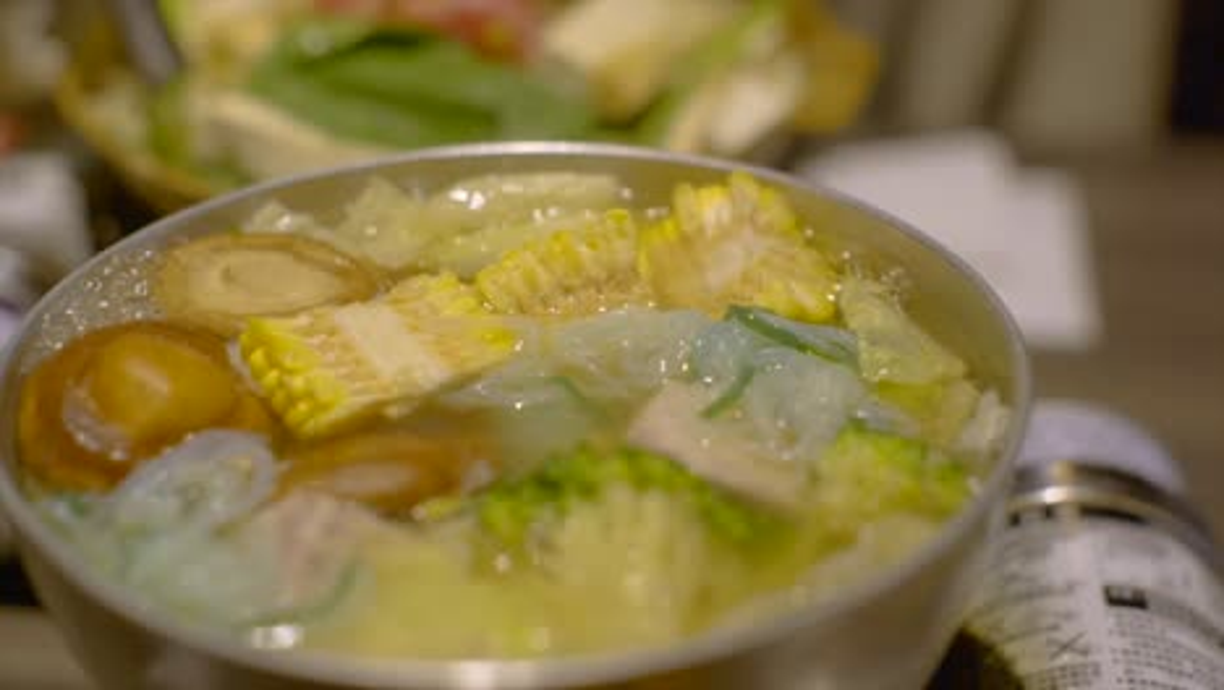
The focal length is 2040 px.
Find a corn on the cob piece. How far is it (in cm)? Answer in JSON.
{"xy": [372, 351], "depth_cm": 37.9}
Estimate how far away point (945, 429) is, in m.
0.373
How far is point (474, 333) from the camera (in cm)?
38.8
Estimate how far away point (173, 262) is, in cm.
40.2
